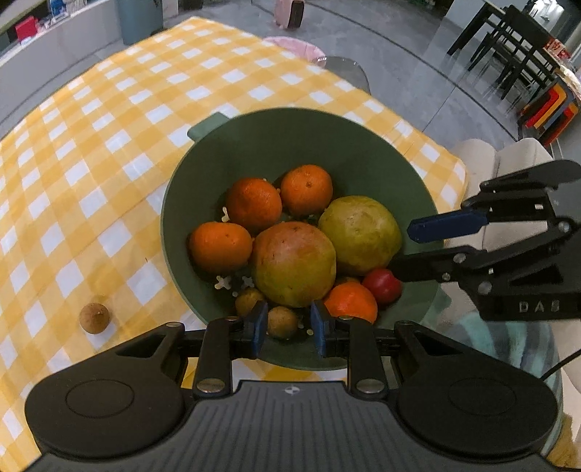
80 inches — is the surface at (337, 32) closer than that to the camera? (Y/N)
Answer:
Y
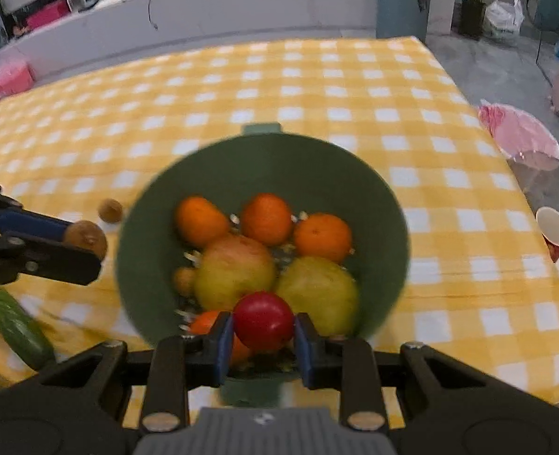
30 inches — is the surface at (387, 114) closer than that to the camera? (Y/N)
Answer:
Y
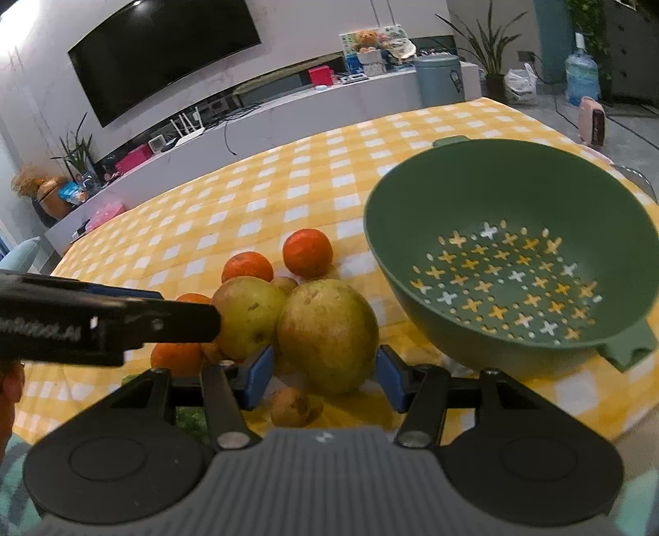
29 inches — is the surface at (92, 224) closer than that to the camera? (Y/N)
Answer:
N
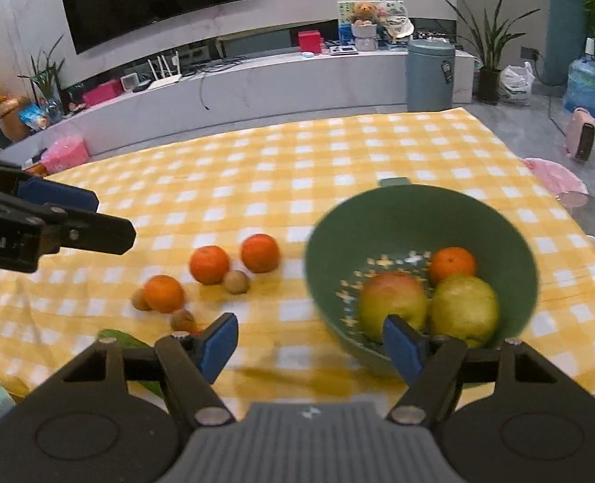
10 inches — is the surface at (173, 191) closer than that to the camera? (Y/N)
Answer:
N
